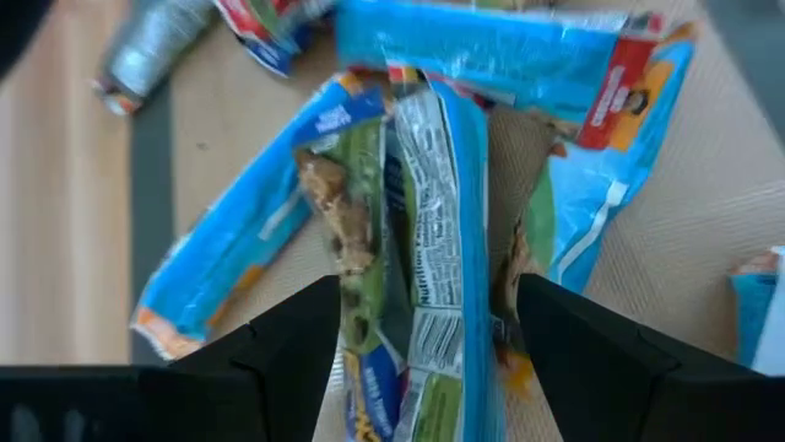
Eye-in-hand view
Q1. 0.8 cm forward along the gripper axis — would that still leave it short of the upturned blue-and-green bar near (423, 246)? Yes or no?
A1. Yes

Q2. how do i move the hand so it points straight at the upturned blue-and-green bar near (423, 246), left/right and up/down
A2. Left: 0.1 cm, up: 0.6 cm

